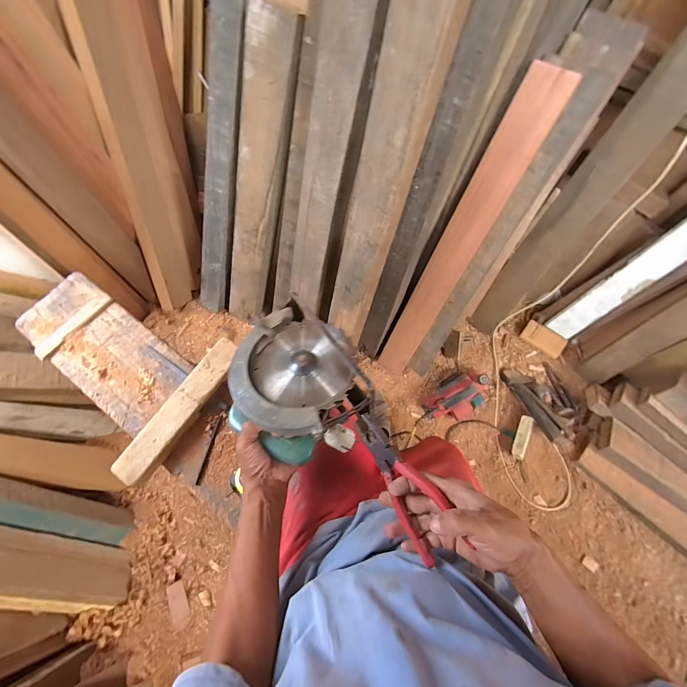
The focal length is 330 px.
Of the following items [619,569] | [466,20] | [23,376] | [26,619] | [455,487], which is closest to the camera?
[455,487]

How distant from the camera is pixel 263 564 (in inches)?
16.79

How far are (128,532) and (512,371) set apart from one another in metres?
1.44

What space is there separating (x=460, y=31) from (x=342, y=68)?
0.23m

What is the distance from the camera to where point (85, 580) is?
784mm

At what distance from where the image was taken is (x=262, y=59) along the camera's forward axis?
761 mm

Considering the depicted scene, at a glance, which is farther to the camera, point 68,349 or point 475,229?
point 475,229

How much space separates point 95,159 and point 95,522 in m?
1.08

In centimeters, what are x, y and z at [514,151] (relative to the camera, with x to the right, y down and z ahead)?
(41.9, -47.0, 80.9)

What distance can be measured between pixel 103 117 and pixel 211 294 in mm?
625

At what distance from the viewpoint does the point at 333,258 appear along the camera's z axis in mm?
1047

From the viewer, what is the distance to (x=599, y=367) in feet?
4.48

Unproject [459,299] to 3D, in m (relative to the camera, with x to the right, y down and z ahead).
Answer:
(0.387, -0.148, 1.108)

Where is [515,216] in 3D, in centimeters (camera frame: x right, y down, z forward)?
(47.0, -34.8, 90.6)

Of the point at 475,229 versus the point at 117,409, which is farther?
the point at 475,229

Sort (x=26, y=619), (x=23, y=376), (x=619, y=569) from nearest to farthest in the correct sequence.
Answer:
1. (x=26, y=619)
2. (x=23, y=376)
3. (x=619, y=569)

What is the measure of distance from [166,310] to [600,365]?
5.924ft

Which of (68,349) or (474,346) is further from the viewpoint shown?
(474,346)

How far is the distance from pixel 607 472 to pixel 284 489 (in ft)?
4.17

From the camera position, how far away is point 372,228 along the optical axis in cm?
84.0

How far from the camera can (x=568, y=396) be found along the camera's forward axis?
1.31 meters

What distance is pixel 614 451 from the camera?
1136mm

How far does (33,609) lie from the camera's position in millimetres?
700
